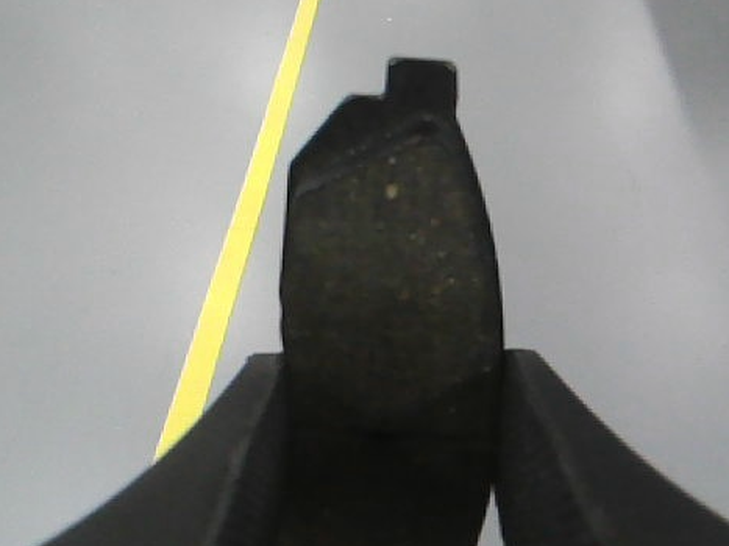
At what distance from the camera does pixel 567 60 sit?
206.1 centimetres

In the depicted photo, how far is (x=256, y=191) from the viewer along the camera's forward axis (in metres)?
1.694

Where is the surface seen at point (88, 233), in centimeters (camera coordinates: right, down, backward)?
(-56.6, -8.3, -161.2)

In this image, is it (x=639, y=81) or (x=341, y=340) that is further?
(x=639, y=81)

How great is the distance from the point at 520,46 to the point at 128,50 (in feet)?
3.595

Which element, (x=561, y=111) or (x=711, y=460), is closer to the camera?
(x=711, y=460)

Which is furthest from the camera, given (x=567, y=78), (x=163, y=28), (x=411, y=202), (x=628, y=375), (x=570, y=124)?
(x=163, y=28)

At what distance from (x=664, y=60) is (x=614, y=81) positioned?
19.3cm

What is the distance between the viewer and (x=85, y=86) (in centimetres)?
201.5

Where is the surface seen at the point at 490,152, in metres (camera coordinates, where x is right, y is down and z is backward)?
(0.296, -0.283, -1.777)

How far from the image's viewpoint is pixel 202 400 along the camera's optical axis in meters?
1.306

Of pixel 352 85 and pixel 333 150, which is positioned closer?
pixel 333 150

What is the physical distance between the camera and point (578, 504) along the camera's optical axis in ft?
0.276

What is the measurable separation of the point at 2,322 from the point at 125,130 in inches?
24.14

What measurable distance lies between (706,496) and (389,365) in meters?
1.203

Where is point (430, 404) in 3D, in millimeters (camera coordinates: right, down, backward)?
(10, 21, -124)

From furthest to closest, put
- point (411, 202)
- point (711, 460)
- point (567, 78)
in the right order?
1. point (567, 78)
2. point (711, 460)
3. point (411, 202)

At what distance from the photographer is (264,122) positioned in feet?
6.155

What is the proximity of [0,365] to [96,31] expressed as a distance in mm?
1213

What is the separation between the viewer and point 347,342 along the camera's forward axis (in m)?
0.123

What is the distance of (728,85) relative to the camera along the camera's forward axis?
1.960 meters

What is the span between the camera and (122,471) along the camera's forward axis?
1.225 m

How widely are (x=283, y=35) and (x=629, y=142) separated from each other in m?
1.021
